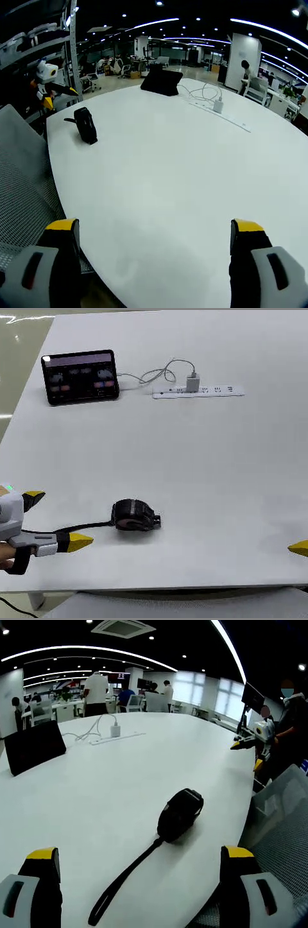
The camera is separated from point column 239, row 75 by 358.0 cm.
Comparing the tape measure located at column 85, row 125 with point column 111, row 229, the nearer to the camera is point column 111, row 229.
From where the picture was taken, point column 113, row 265 is about 14.1 cm away.
The nearer to the camera, of point column 149, row 124 and point column 238, row 202, is point column 238, row 202.
Along the camera's viewing axis, point column 206, row 106 is 56.7 cm out.
